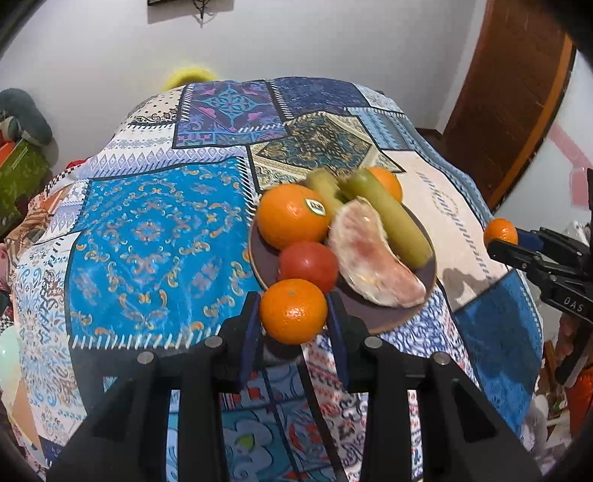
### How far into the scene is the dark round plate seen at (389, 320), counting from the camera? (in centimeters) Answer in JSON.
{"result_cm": 17.5}

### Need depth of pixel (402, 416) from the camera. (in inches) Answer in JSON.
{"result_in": 1.7}

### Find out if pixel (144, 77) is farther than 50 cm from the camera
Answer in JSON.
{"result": true}

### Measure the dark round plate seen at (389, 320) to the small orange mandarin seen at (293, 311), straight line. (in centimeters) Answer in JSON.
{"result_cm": 11.3}

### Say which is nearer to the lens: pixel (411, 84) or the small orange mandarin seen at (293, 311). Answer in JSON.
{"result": "small orange mandarin seen at (293, 311)"}

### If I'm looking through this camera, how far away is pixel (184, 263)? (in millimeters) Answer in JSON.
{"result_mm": 199}

